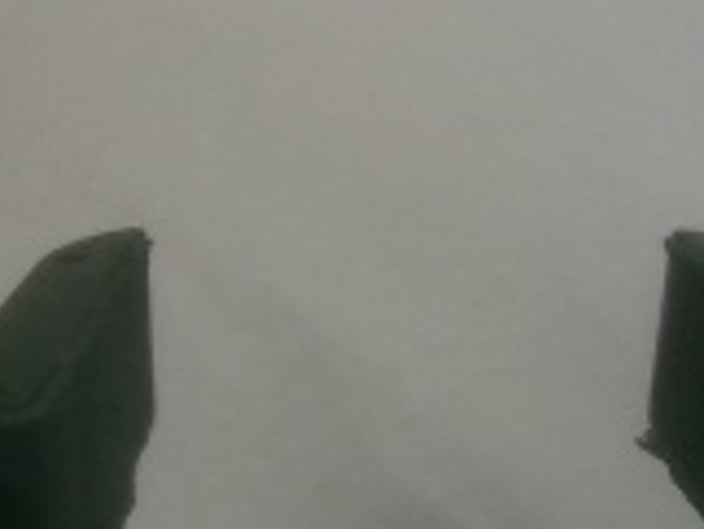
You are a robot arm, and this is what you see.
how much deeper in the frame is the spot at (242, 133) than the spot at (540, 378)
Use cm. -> 3.5
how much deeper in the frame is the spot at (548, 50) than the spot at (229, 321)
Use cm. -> 4.6
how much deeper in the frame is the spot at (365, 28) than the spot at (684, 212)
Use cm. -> 3.3
